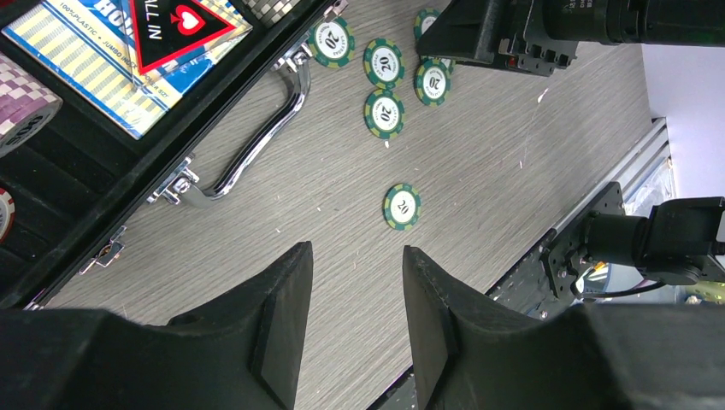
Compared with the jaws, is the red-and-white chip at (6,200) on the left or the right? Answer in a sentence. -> To bring the tool in line with the red-and-white chip at (6,200), nudge it left.
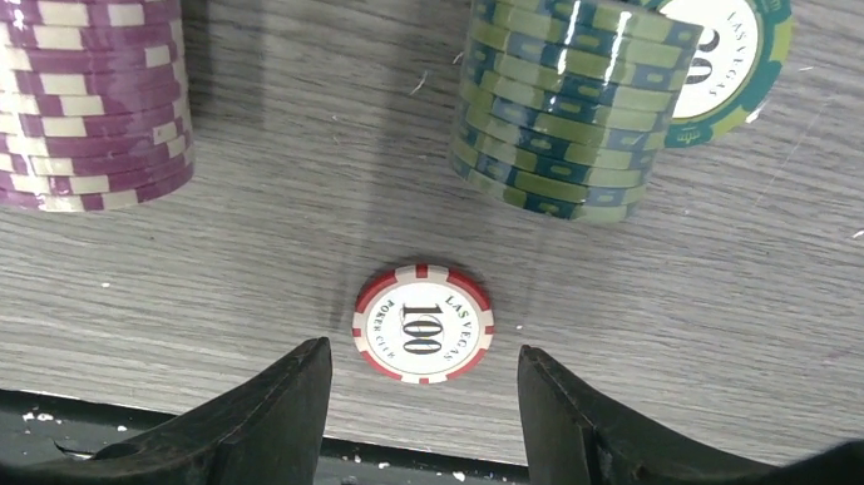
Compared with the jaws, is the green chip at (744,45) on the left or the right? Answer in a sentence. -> To bring the tool in line with the green chip at (744,45), nudge it right.
